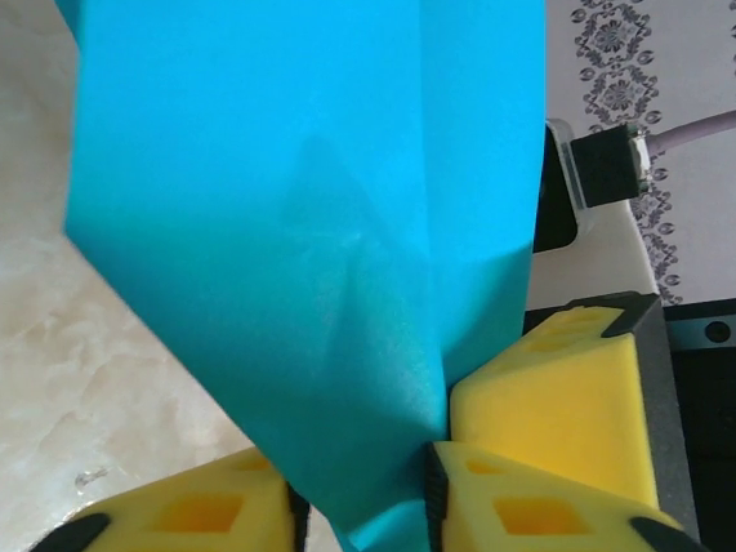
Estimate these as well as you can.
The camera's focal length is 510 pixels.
Question: Does the spot at [141, 414] appear deeper in the image than the spot at [656, 72]?
Answer: no

Question: Which has the larger depth value, the spot at [487, 511] or the spot at [508, 204]?
Answer: the spot at [508, 204]

Question: how far apart the spot at [656, 72] and the spot at [34, 489]
Answer: 60.2 centimeters

Question: Estimate the distance from the camera to the spot at [34, 489].
Answer: 20.2 centimeters

Question: Looking at this photo, what's the depth of the spot at [250, 494]?
Answer: 6.9 centimeters

Question: Tell me if the spot at [133, 337] is beyond 40 centimeters from the camera.
Answer: no

